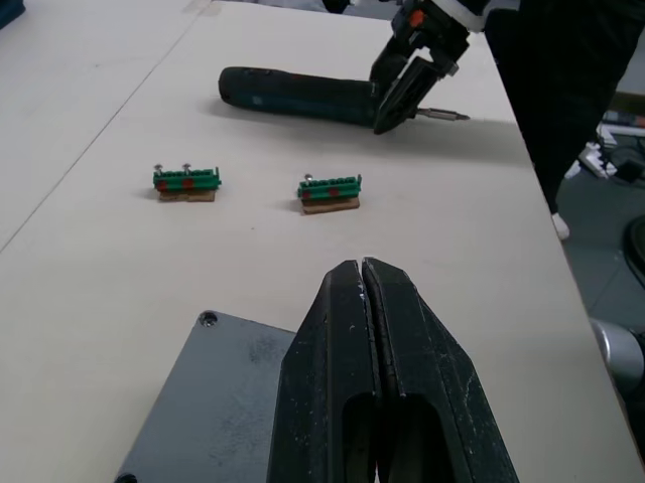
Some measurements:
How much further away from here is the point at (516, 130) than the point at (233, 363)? ~0.25 metres.
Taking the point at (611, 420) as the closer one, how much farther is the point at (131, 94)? ~0.19 metres.
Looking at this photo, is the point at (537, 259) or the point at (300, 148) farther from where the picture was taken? The point at (300, 148).
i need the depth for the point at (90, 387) ~0.20 metres.
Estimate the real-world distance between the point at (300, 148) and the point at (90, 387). ~0.24 metres.
